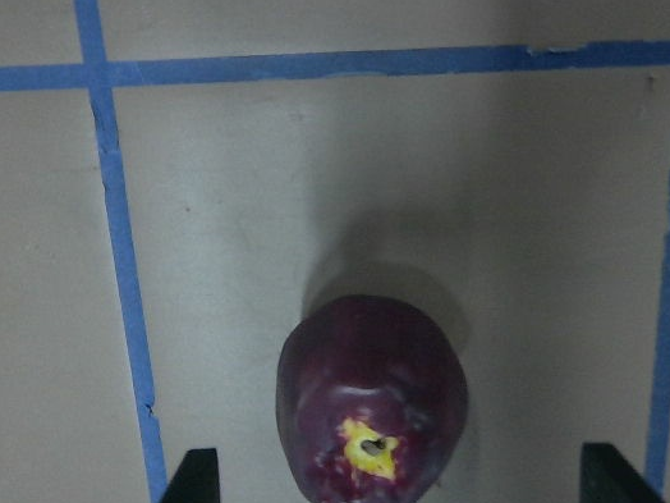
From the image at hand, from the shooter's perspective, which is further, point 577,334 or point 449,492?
point 449,492

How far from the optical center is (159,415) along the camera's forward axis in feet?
0.94

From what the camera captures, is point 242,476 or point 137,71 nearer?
point 137,71

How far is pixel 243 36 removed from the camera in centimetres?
23.6

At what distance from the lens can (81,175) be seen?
25.7 centimetres

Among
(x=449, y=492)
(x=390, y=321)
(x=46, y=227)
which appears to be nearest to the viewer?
(x=390, y=321)

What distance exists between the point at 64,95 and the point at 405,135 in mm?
142

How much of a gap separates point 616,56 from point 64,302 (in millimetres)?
258

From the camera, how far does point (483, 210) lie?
0.816ft

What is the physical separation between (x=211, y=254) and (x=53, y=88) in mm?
94

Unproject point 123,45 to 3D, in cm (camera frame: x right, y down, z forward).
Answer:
(-8.5, -8.3, 24.1)

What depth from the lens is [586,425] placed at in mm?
273

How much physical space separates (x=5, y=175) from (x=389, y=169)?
6.52 inches

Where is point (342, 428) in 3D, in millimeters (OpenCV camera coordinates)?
(2, 58, 197)

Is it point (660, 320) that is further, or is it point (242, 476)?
point (242, 476)

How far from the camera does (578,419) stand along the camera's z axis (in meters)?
0.27

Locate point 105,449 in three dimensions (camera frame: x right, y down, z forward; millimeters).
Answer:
(-113, 98, 296)

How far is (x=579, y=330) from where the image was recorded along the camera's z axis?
26.0cm

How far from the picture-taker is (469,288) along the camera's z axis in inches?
10.19

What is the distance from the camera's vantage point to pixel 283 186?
0.827 feet

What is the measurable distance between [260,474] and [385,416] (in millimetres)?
123

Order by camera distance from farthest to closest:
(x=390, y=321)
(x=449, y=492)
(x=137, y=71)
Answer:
(x=449, y=492)
(x=137, y=71)
(x=390, y=321)

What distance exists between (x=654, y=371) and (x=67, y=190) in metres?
0.27
